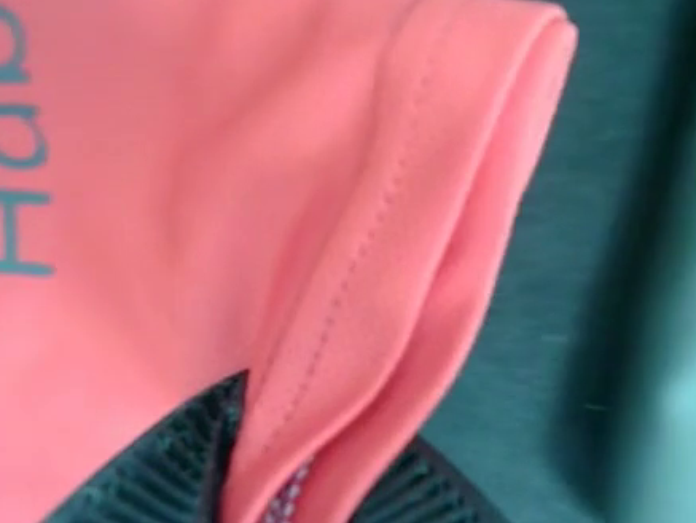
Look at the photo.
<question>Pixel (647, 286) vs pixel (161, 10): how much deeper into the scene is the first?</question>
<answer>0.034 m</answer>
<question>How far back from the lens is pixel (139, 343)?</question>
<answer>0.152 m</answer>
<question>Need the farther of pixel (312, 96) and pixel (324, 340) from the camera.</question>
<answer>pixel (312, 96)</answer>
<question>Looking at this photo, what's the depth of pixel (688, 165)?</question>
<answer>0.167 m</answer>
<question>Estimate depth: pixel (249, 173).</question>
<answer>0.132 m</answer>
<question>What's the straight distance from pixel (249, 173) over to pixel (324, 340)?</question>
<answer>0.044 m</answer>
